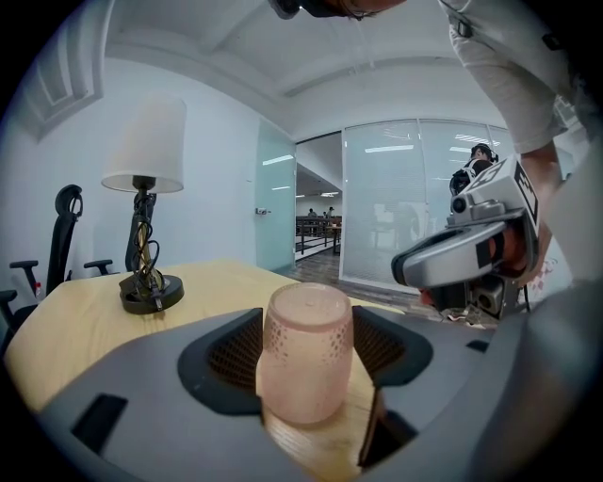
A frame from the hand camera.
**Would you say the cup lies more than 0.2m from where the camera is? Write NOT_FOUND for anything that's not in the picture.**
No.

**Where in the image do you see any figures, and how far from the camera (in meters)? Write NOT_FOUND for anything that's not in the picture.**
<313, 214>, 4.1m

